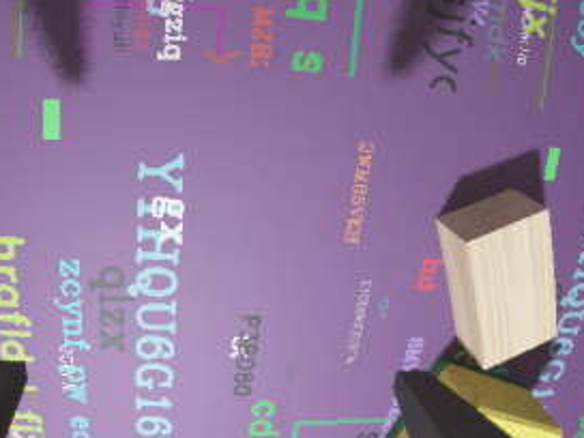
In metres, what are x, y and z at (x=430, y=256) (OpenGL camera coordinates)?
(0.055, -0.014, -0.214)

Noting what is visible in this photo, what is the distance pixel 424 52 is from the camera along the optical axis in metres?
0.188

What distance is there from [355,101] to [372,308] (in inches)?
3.19

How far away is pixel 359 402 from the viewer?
23.2cm

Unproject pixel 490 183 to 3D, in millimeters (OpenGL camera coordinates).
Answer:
(79, 15, -209)

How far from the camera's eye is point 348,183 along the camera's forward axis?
0.198 m

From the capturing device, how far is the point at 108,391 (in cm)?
20.6

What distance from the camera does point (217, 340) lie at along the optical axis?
20.8cm

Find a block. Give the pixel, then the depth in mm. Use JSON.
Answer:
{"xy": [501, 275], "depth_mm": 193}

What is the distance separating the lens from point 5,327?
7.43 inches

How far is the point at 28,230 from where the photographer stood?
17.9 cm

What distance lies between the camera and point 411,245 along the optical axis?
21.1cm
